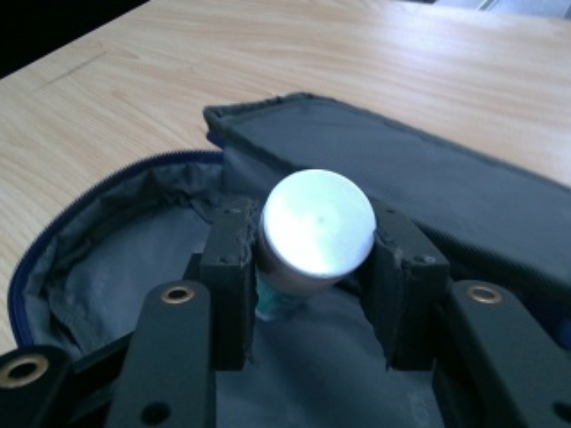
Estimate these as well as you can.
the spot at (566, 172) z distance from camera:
20.9 cm
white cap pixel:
(318, 225)
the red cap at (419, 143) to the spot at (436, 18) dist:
not in this picture
